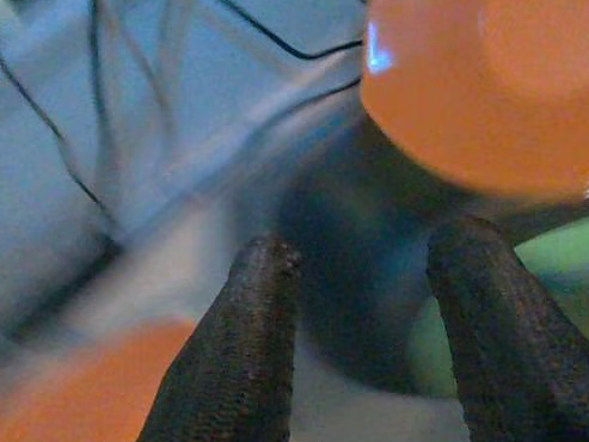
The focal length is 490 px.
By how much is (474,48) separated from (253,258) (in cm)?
23.4

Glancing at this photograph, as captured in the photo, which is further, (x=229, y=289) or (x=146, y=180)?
(x=146, y=180)

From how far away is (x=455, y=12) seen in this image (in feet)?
0.881

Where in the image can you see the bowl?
(539, 41)

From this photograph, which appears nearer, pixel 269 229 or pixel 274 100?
pixel 269 229

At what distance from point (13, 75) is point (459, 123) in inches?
15.95

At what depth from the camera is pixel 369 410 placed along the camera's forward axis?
7.02 inches

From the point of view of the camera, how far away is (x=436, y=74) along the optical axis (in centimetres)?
27.3

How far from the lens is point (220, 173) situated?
0.537 meters

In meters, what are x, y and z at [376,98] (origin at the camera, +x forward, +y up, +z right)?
(0.274, 0.070, 0.047)

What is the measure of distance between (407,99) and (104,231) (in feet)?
1.255

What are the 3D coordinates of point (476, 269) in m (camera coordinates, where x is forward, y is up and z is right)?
(0.077, -0.008, 0.030)

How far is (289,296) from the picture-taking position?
0.086 metres

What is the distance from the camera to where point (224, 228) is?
1.409 ft

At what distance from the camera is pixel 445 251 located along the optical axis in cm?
8.7

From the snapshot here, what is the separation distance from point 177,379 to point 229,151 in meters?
0.485

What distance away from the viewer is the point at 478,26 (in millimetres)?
265

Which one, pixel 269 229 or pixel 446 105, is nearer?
pixel 446 105
